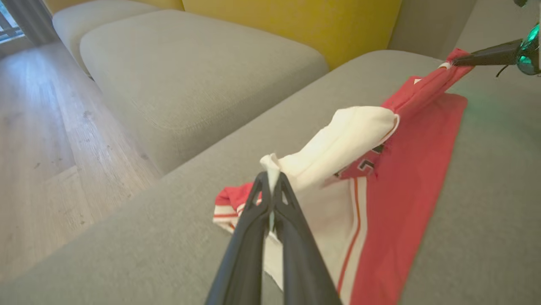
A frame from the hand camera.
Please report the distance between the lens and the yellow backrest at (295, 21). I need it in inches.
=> 27.5
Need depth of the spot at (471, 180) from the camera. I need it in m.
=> 0.245
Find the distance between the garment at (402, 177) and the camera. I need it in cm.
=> 24.3
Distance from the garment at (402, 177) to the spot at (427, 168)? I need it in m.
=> 0.041
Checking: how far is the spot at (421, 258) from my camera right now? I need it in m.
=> 0.193
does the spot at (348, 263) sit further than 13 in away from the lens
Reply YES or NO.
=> NO
